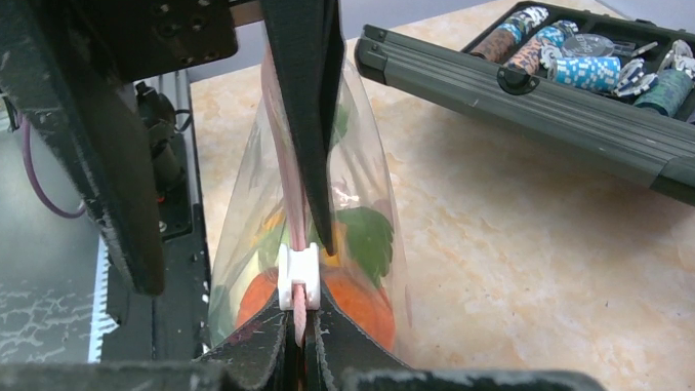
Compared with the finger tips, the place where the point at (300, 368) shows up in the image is lower.
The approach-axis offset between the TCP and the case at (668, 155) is 140 mm.
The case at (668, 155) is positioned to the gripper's right.
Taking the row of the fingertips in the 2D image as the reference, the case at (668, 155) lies above it.
